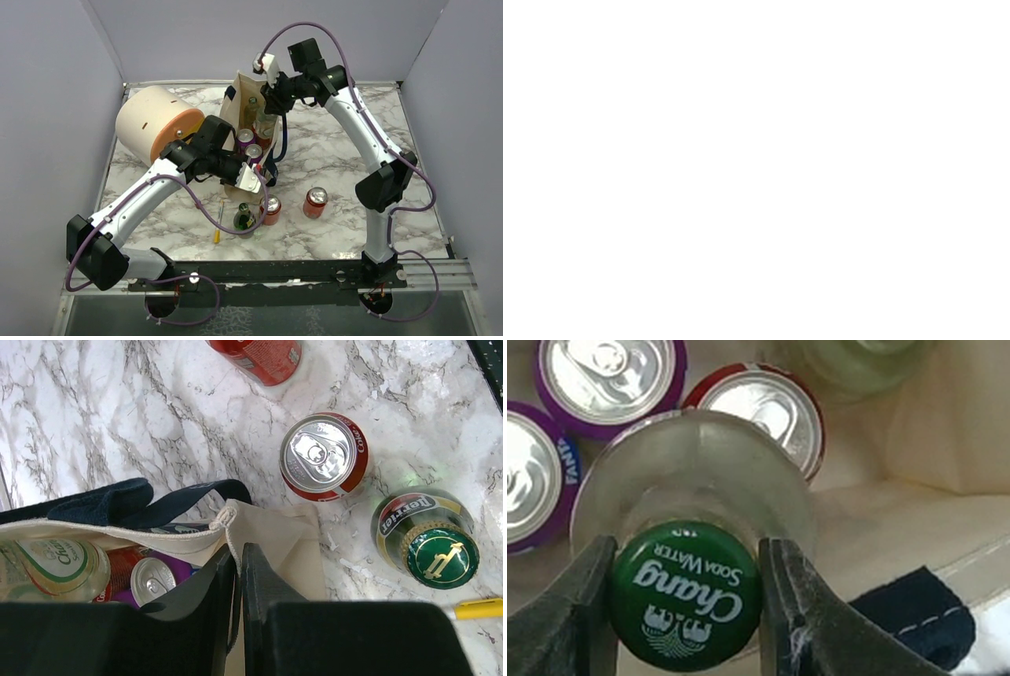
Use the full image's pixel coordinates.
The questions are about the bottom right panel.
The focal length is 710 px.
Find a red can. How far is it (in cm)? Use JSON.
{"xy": [768, 407], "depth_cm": 28.9}
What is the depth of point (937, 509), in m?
0.282
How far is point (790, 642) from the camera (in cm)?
8.6
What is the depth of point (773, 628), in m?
0.093
